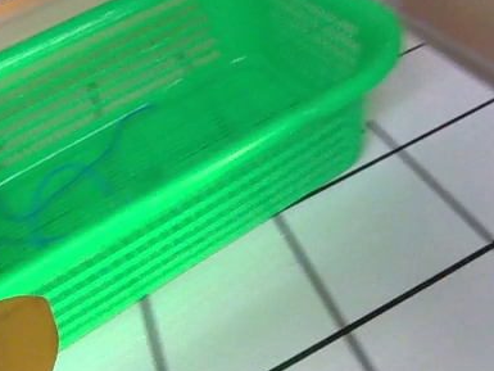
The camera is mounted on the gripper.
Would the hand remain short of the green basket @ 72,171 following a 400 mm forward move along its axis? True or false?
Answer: false
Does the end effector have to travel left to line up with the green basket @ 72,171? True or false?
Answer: true
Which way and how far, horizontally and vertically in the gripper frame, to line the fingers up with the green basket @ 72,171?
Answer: left 186 mm; down 145 mm
